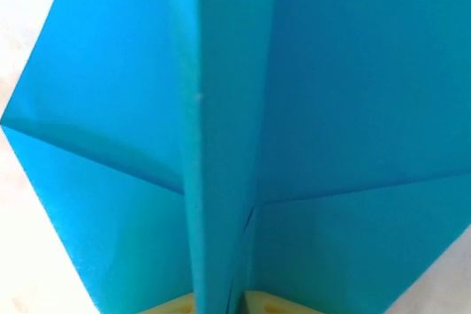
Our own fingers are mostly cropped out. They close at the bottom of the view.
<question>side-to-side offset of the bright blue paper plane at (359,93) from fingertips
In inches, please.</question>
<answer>Roughly 1.2 in right.</answer>
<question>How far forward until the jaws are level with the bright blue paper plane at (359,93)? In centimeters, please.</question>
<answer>1.1 cm or so.</answer>
